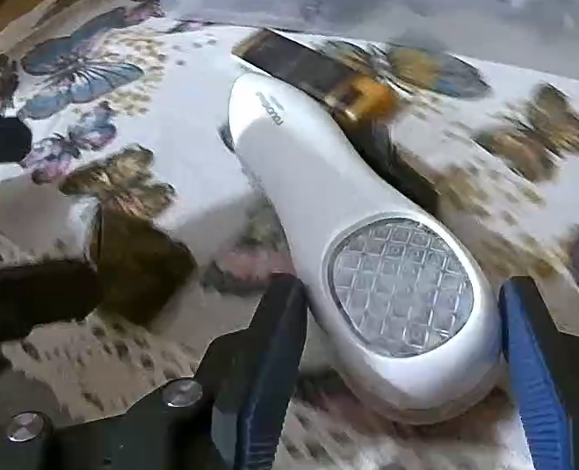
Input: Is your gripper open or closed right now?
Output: It is open, with its fingers apart on either side of a white object.
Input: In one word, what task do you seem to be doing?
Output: Grasping
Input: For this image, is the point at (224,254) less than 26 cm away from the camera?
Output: yes
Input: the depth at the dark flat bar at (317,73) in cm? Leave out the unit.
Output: 20.3
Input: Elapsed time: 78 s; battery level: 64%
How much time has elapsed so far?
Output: 78 seconds have elapsed.
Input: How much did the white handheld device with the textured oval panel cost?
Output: Can't tell from the photo.
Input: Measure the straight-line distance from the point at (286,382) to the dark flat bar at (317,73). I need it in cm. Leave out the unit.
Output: 13.5
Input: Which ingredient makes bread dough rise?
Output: Yeast, usually.
